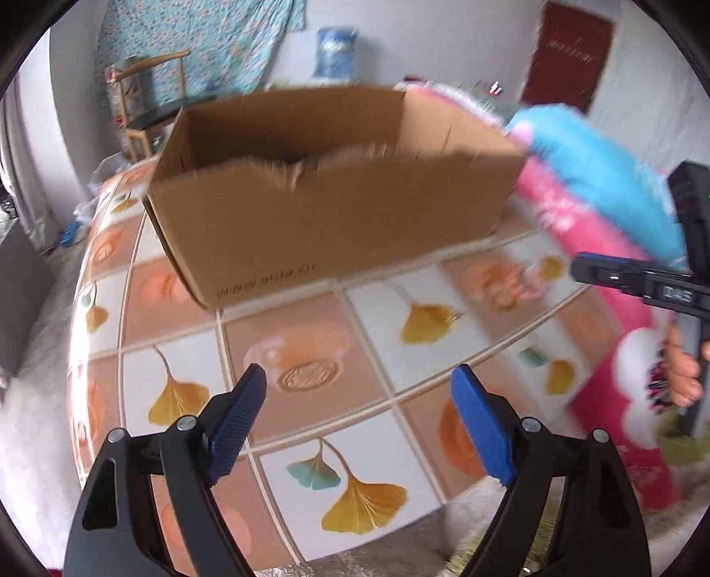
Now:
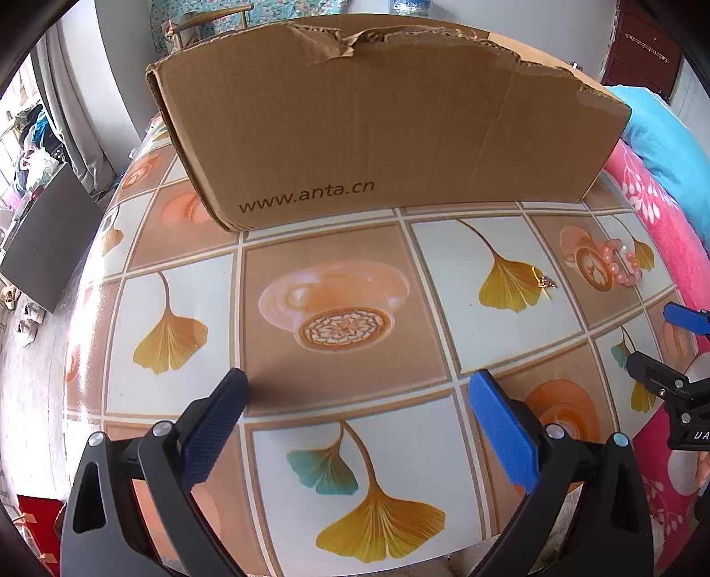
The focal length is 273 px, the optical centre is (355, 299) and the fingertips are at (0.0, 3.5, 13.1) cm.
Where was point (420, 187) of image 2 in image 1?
[350, 261]
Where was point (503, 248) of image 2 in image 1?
[418, 296]
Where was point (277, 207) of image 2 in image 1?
[245, 290]
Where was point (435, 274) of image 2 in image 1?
[367, 327]
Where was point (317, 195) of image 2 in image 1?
[273, 278]
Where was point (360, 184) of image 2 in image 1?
[304, 266]
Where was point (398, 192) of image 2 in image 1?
[333, 267]
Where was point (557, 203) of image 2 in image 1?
[466, 245]
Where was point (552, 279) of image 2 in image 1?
[460, 312]
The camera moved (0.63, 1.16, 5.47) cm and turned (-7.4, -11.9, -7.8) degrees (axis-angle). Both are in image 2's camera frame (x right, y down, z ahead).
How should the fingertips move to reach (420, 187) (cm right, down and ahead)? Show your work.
In image 1: (350, 261)
Lens distortion: too large to triangulate
Depth by eye: about 14.7 cm
Right of the camera: about 3.8 cm
Down from the camera: about -6.5 cm
Offset = (right, down, depth) - fingertips = (3.8, -6.5, 14.7) - (0.0, 3.5, 13.1) = (3.8, -10.0, 1.6) cm
Between the fingers? no
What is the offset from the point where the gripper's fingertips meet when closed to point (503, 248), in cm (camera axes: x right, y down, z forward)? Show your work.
In image 1: (418, 296)
Lens distortion: too large to triangulate
Depth by eye: about 14.7 cm
Right of the camera: about 9.1 cm
Down from the camera: about -3.1 cm
Offset = (right, down, depth) - fingertips = (9.1, -3.1, 14.7) - (0.0, 3.5, 13.1) = (9.1, -6.6, 1.6) cm
Between the fingers? no
